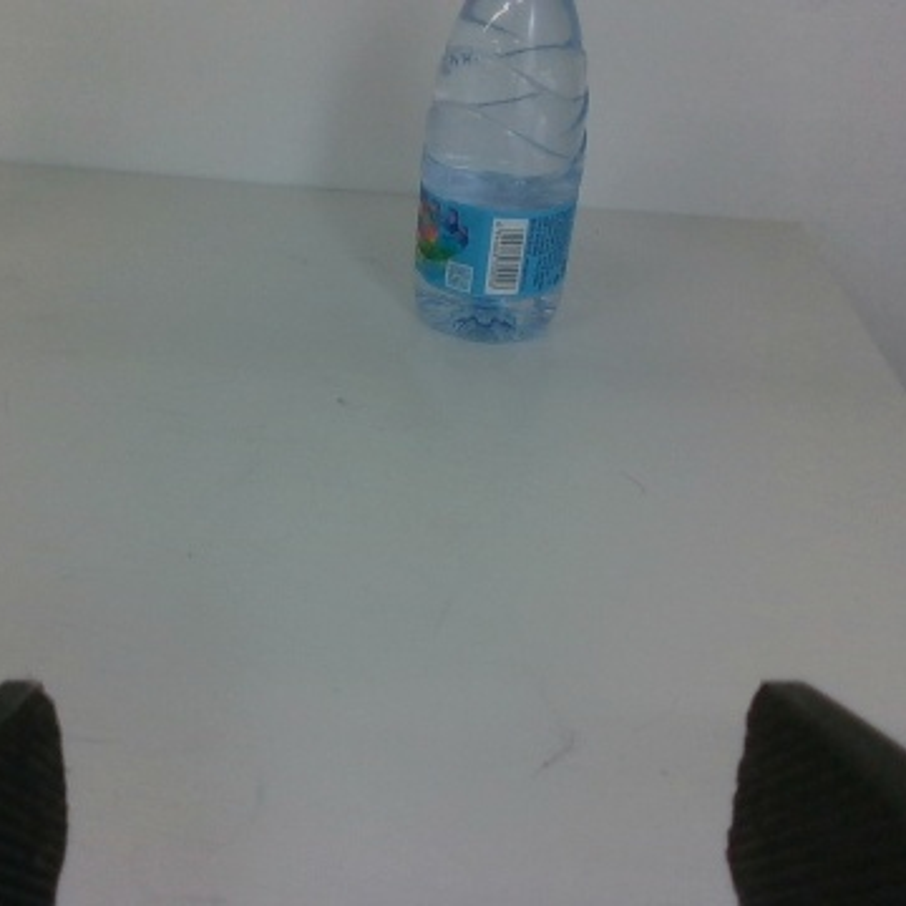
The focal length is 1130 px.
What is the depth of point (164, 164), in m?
0.62
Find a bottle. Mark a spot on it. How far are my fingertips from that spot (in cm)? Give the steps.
Where the fingertips would meet: pixel (401, 765), depth: about 11.9 cm
Bottle: pixel (507, 137), depth: about 43.8 cm
Forward = object depth - fingertip depth = 43.8 - 11.9 = 31.9 cm
Right of the fingertips: about 6.0 cm
Down from the fingertips: about -15.6 cm
Distance = sqrt(forward^2 + right^2 + down^2) = sqrt(31.9^2 + 6.0^2 + (-15.6)^2) = 36.0 cm
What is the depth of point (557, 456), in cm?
41.0
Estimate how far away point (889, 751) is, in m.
0.10
